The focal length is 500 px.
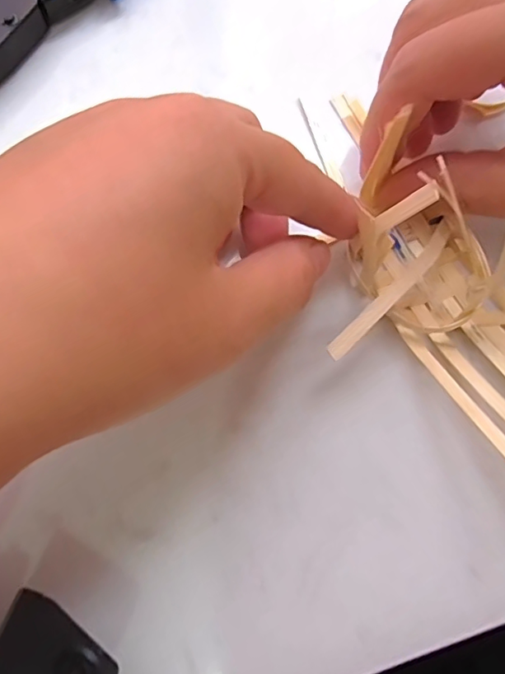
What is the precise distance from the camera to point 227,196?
103 mm

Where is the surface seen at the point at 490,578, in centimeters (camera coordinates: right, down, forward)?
(6.7, 6.8, 16.0)

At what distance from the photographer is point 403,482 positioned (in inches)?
6.48

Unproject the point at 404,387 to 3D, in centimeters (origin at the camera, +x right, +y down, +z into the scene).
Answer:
(4.8, 1.5, 16.9)

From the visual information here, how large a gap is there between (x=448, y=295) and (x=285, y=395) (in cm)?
6.7

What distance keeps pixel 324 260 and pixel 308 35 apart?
12.7 cm

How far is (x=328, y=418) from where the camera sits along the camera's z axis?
0.17 metres

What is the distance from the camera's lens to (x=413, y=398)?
0.17 metres

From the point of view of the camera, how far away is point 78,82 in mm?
193

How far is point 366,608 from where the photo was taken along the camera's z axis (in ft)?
0.51

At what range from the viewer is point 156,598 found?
0.15 m

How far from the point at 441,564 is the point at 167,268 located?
0.12 metres

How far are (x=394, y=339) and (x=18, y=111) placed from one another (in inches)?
6.71

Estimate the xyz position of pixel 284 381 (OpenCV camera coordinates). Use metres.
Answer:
(0.010, 0.014, 0.167)

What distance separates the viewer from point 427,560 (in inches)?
6.29

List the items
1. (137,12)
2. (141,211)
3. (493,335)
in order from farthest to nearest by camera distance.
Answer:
(137,12)
(493,335)
(141,211)

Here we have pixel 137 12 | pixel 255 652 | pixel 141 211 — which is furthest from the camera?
pixel 137 12

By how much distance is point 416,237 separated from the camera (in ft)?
0.60

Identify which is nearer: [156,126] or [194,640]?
[156,126]

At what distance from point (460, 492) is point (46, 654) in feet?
0.40

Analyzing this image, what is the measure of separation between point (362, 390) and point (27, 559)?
114 mm

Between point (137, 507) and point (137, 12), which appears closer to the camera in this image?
point (137, 507)
